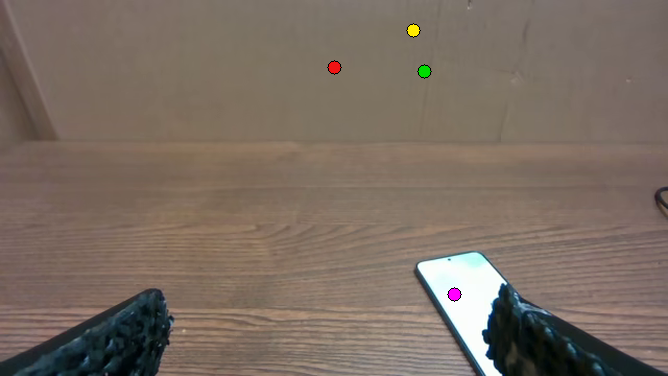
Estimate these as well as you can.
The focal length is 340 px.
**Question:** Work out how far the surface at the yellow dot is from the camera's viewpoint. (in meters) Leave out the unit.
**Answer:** 0.521

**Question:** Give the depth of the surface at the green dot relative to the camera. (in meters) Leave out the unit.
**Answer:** 0.554

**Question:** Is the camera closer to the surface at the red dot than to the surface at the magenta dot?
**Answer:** Nope

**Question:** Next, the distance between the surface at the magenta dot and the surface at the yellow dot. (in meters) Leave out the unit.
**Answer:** 0.403

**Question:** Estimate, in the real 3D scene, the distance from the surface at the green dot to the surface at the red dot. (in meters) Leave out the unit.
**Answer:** 0.147

